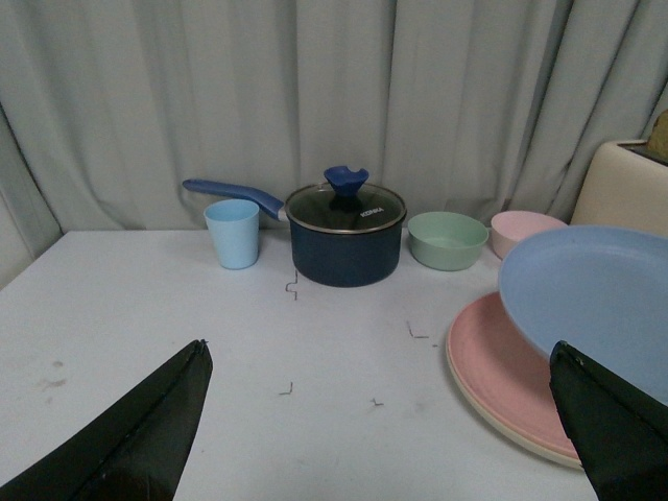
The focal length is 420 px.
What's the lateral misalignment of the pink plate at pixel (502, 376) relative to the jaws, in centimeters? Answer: right by 16.4cm
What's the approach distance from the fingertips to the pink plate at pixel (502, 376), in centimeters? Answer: 22.8cm
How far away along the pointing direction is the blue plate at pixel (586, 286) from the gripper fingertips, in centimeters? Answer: 27.3cm
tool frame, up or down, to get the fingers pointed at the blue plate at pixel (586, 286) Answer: down
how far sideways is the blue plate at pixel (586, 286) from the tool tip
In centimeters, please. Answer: right by 25.0cm
